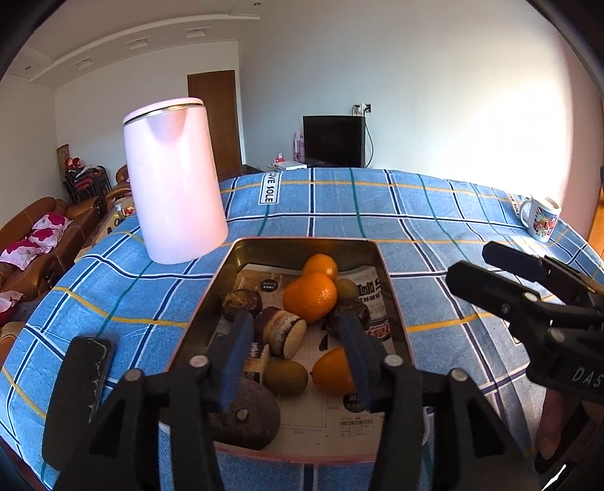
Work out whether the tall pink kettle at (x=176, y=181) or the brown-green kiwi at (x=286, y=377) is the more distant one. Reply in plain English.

Looks like the tall pink kettle.

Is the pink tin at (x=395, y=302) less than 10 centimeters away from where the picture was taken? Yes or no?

no

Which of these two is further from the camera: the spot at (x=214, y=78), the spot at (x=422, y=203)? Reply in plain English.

My answer is the spot at (x=214, y=78).

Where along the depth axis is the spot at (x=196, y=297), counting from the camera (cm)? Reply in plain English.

It's roughly 22.9 centimeters from the lens.

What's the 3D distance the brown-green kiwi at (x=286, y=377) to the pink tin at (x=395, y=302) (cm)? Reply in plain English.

Around 9.4 centimeters.

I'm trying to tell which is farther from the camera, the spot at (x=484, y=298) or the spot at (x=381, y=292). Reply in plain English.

The spot at (x=381, y=292) is deeper.

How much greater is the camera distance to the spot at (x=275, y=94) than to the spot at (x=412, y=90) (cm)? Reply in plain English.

139.3 centimeters more distance.

